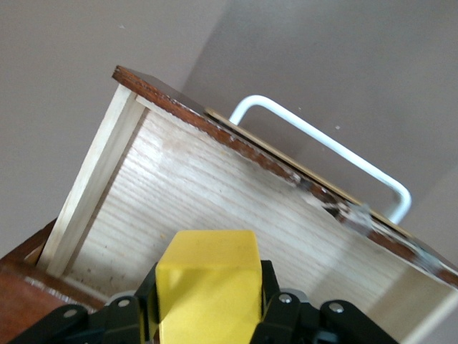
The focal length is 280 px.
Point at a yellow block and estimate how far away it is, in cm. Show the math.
Pixel: (209, 271)
Edges: (157, 287), (261, 287)
Size in pixels = 261 − 157 = 104 px
True size ≈ 4.8 cm
Distance from the camera = focal length × true size ÷ size in pixels = 280 × 4.8 ÷ 104 = 12.9 cm
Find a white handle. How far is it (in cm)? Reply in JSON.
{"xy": [396, 213], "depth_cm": 23.5}
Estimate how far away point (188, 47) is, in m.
0.333
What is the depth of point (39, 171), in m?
0.395
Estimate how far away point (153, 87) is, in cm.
17.6
